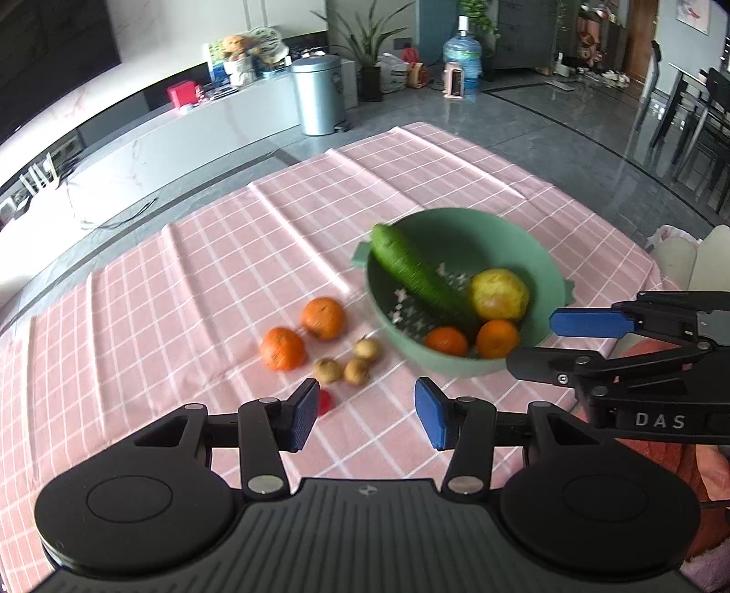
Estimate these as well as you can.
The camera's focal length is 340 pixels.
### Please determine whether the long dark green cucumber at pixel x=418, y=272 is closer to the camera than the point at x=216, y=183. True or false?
true

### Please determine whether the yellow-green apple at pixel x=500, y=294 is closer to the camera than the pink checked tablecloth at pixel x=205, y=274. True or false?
true

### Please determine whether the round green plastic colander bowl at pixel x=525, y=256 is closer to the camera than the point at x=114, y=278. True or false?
true

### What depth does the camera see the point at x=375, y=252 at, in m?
around 0.317m

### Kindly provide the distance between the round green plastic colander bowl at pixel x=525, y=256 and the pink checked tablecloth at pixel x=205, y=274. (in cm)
around 40.6cm

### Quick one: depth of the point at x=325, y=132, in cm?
around 153.9cm

